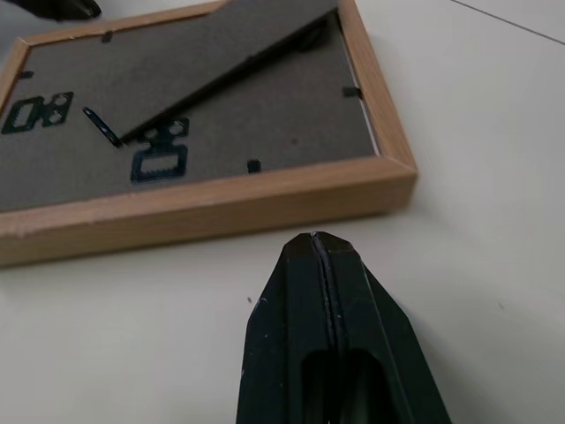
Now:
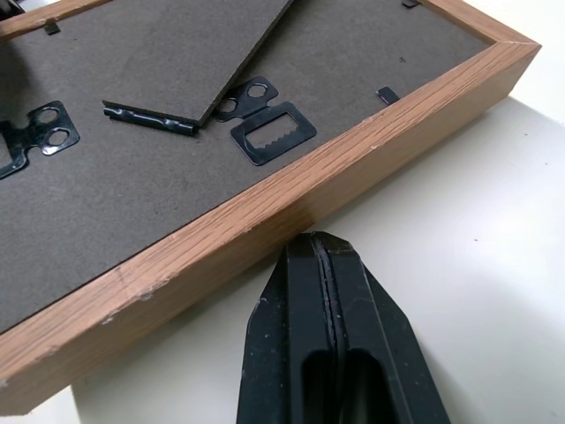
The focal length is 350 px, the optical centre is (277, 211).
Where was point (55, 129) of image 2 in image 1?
moved
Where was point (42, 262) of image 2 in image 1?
out of view
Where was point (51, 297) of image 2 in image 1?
out of view
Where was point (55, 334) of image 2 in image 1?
out of view
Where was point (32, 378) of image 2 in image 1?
out of view
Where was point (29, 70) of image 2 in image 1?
out of view
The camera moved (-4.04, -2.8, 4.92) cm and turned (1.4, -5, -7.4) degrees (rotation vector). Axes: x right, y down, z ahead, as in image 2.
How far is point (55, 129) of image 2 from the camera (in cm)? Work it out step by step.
In image 1: it moved, so can't triangulate
Depth ~ 10.1 cm
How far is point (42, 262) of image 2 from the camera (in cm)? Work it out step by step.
In image 1: out of view, so can't triangulate
Depth ~ 7.7 cm
